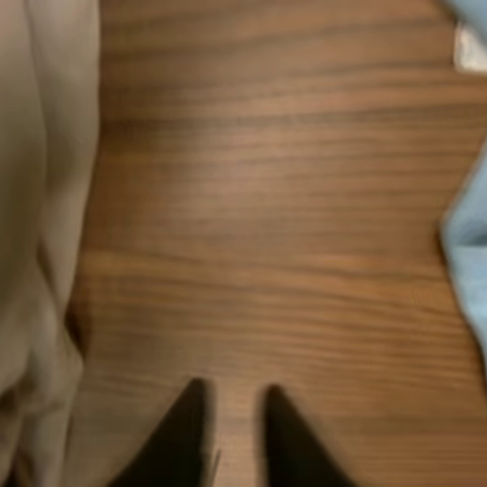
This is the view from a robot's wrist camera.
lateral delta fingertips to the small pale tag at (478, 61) right 10.4 cm
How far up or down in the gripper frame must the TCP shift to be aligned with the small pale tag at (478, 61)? up 6.1 cm
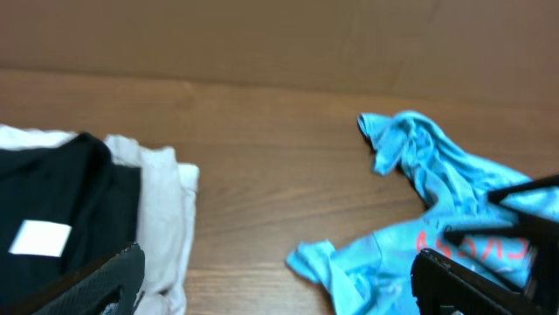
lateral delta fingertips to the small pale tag left 19.8 cm
